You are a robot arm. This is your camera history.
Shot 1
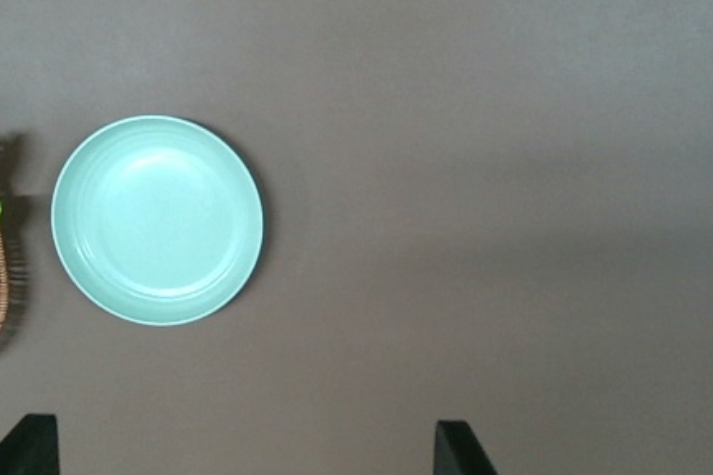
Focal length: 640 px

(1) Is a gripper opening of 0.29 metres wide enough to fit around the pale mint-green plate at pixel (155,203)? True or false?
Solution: true
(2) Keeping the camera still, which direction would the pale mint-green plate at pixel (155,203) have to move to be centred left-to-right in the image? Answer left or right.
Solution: right
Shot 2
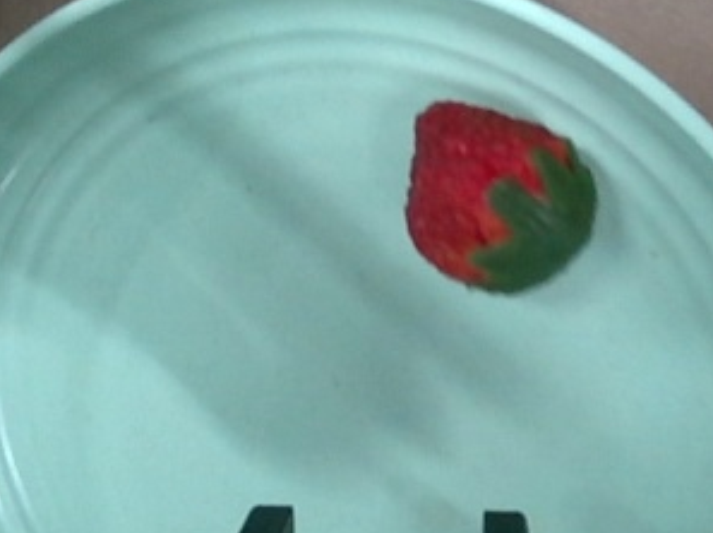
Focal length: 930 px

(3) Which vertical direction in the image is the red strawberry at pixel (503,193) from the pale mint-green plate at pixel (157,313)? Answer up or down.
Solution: up
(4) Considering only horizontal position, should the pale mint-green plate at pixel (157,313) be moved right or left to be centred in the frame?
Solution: right
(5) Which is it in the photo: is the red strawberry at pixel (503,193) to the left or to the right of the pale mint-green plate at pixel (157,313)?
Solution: right
